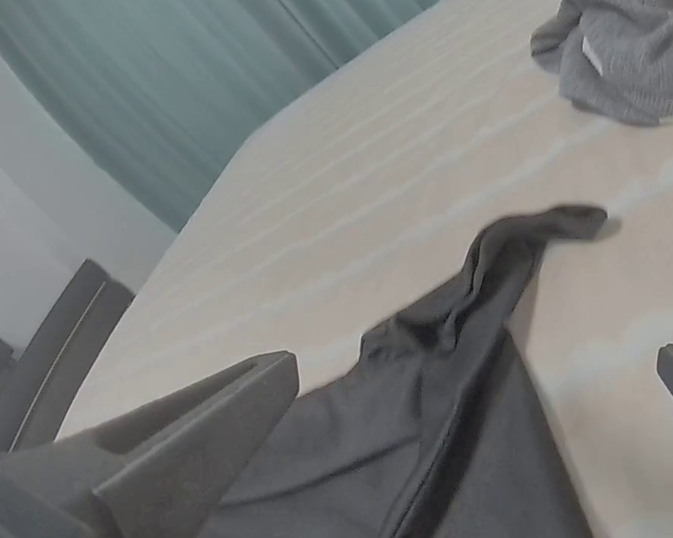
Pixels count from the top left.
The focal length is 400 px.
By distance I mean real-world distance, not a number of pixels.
The segment joining the point at (x=402, y=297) and the point at (x=542, y=297) has a length of 10.5cm.
The range from the camera to the point at (x=178, y=227) is 260.2cm.
Comparing the point at (x=490, y=429) and the point at (x=577, y=116), the smaller distance from the camera belongs to the point at (x=490, y=429).
As far as I can tell, the point at (x=542, y=297) is 18.8cm from the camera.
The point at (x=402, y=297) is at a depth of 27.4cm.
The actual distance between the point at (x=577, y=116) and the point at (x=516, y=371) is close to 19.8cm.
Between the point at (x=147, y=298) and the point at (x=516, y=371), the object deeper in the scene is the point at (x=147, y=298).
The segment joining the point at (x=490, y=429) and the point at (x=178, y=227) has a length of 268.6cm.
